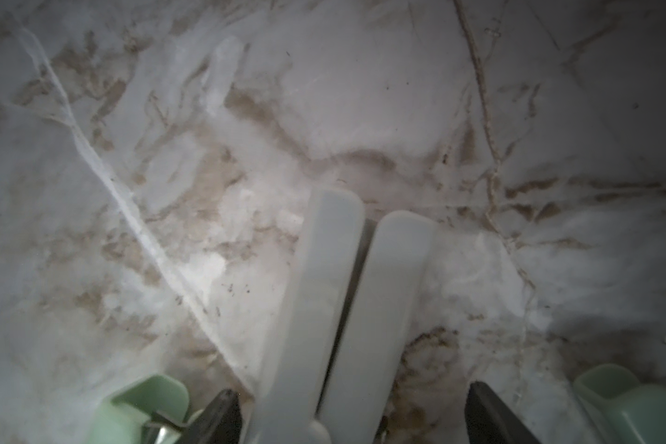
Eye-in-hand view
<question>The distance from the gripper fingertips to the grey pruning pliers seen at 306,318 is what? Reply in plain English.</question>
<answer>About 0.031 m.</answer>
